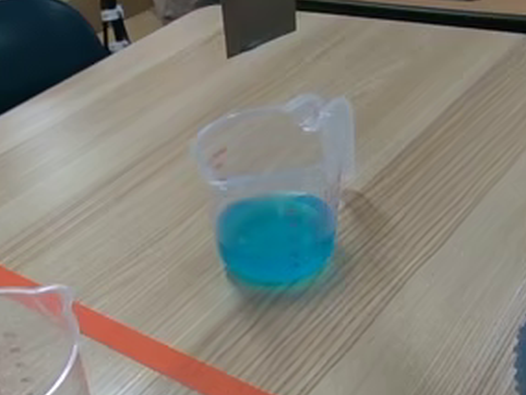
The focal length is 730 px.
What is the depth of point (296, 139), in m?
0.47
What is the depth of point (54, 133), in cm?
69.6
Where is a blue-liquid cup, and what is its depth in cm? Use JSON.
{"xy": [268, 222], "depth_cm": 42.4}
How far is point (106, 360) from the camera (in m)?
0.43
